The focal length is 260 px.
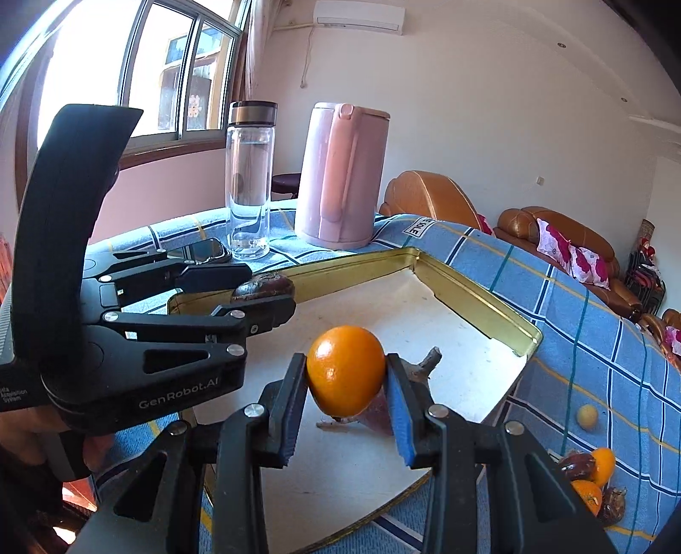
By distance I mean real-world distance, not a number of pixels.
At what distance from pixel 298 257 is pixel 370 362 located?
28.0 centimetres

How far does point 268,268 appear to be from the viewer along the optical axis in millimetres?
325

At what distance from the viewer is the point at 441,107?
5.943 ft

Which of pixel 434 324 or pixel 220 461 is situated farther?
pixel 434 324

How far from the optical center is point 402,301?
11.60 inches

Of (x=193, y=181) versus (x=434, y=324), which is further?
(x=193, y=181)

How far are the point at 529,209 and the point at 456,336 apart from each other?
2727 millimetres

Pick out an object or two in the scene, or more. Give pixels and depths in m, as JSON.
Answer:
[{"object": "purple root", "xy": [379, 409], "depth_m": 0.135}, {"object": "orange", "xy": [346, 370], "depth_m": 0.097}]

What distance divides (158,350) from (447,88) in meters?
2.686

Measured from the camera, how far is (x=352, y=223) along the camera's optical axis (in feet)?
1.296

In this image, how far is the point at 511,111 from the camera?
168.0cm

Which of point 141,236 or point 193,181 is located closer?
point 141,236

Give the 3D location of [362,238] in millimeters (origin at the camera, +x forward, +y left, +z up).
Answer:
(424, -31, 91)

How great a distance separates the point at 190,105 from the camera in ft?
4.305

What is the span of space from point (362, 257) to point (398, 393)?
209 millimetres

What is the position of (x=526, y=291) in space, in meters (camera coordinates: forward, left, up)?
(0.312, -0.265, 0.003)

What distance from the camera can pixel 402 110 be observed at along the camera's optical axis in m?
1.881

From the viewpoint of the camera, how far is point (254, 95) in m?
1.625
